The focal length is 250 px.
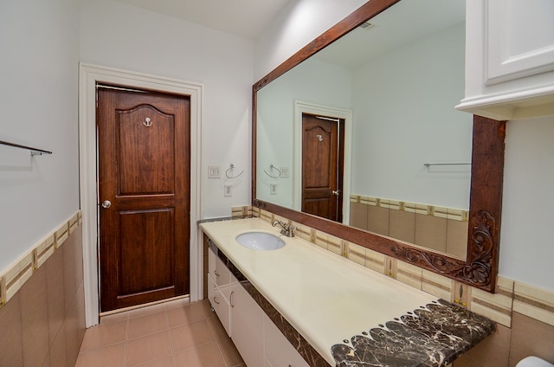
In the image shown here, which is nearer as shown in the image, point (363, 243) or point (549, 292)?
point (549, 292)

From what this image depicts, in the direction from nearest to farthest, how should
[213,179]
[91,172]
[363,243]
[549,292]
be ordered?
[549,292] → [363,243] → [91,172] → [213,179]

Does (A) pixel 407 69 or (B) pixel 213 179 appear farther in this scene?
(B) pixel 213 179

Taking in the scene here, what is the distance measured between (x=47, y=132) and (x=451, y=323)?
186 centimetres

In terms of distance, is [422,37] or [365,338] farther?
[422,37]

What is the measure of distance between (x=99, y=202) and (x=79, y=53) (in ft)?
3.77

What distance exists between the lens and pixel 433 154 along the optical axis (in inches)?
40.2

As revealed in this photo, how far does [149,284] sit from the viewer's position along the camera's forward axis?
7.34 ft

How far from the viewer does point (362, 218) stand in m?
1.34

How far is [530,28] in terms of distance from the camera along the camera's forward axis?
0.52 meters

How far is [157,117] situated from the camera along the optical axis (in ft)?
7.18

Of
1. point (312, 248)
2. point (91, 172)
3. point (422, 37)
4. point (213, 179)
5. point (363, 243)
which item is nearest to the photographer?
point (422, 37)

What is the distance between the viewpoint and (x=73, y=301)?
61.6 inches

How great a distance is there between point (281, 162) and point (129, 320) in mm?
1871

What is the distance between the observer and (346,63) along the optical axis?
4.73 feet

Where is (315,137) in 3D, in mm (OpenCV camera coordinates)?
(278, -334, 1768)

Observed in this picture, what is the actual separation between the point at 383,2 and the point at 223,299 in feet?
6.57

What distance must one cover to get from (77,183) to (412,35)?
2314mm

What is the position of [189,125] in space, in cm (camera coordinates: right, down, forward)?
(-83, -55, 230)

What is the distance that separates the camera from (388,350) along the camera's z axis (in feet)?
2.31

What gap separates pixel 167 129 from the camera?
2230 mm

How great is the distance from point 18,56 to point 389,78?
153 cm

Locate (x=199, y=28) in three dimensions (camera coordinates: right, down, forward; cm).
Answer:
(-72, -144, 227)
